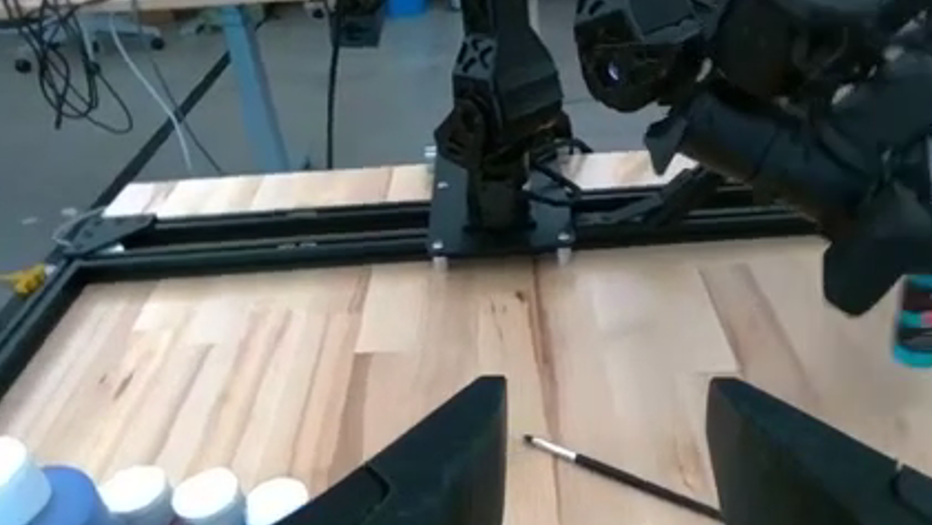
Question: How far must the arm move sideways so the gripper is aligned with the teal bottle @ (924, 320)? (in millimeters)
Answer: Around 227 mm to the right.

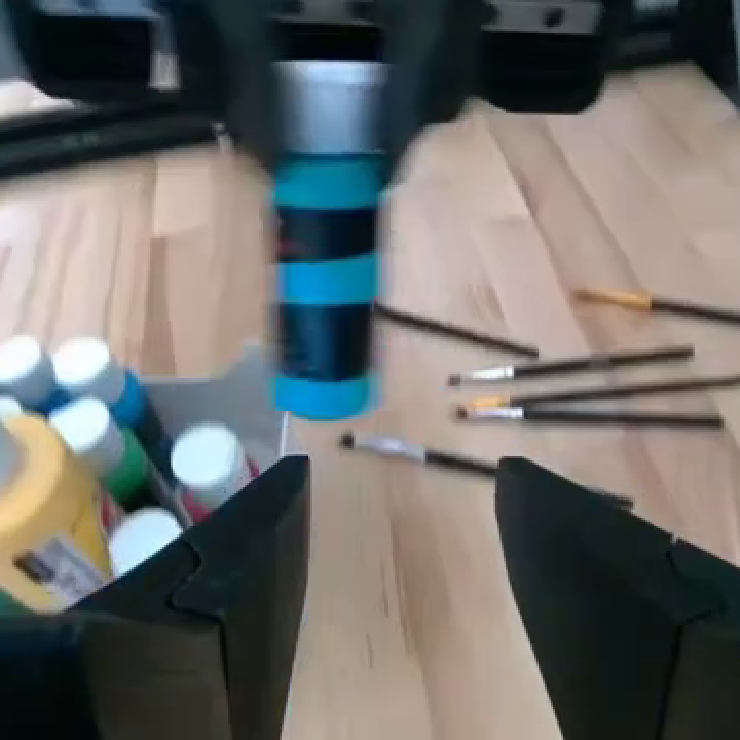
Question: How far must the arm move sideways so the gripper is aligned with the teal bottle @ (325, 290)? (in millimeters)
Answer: Around 16 mm to the left.

